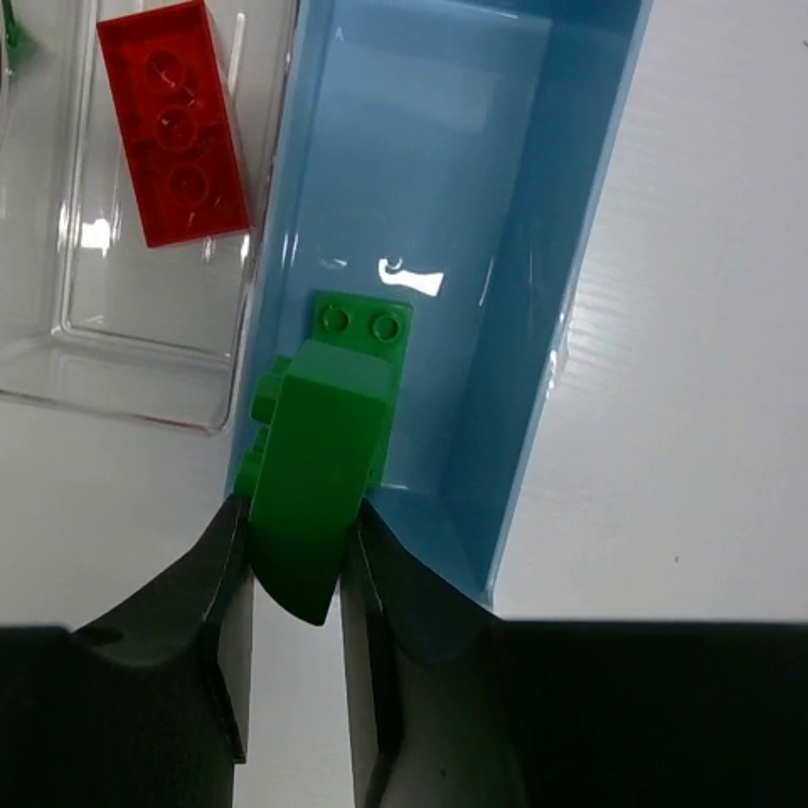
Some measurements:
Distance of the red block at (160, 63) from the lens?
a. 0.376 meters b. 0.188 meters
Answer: b.
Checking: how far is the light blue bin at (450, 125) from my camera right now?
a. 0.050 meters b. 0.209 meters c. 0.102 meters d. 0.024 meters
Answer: b.
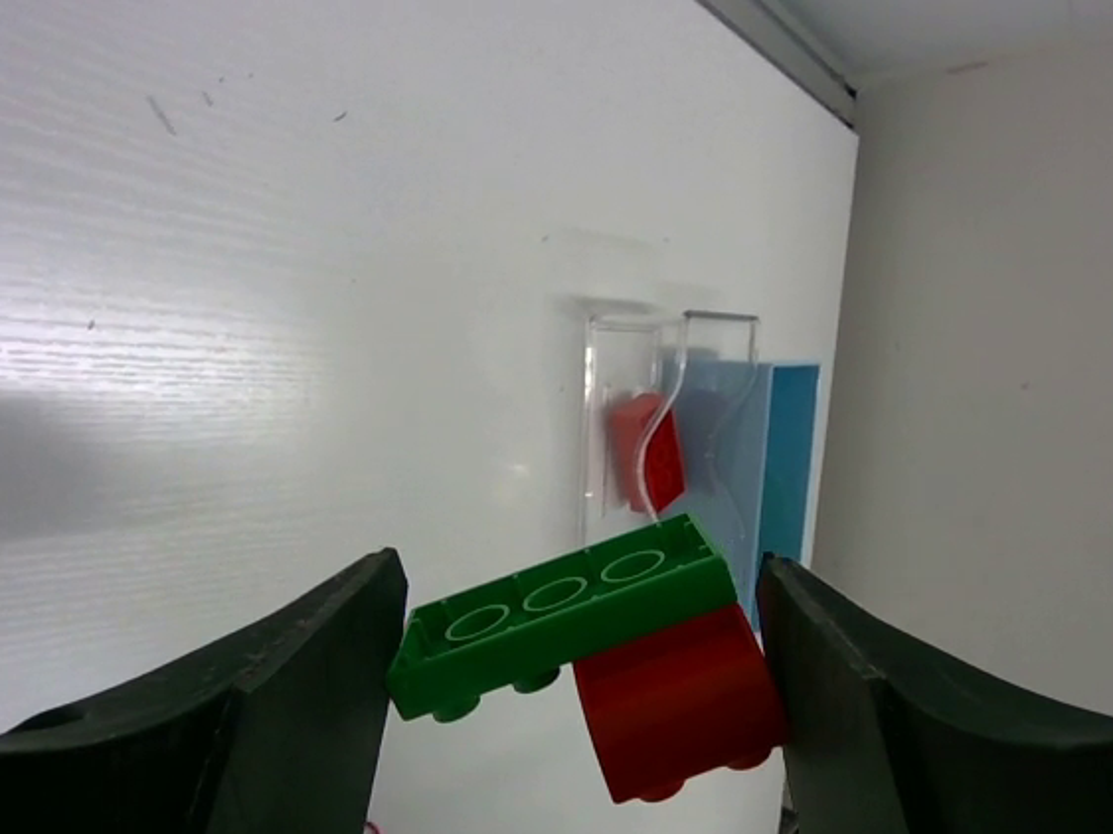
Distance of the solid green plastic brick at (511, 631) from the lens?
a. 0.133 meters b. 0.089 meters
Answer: a.
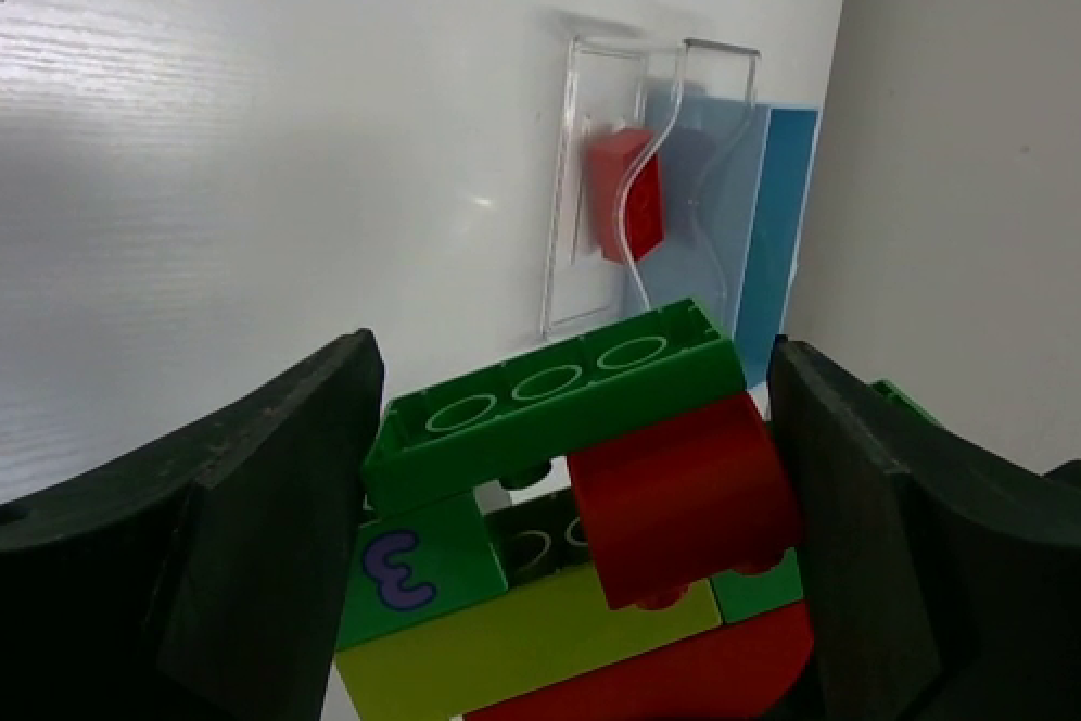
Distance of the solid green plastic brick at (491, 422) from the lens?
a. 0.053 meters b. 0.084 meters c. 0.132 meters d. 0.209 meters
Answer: c.
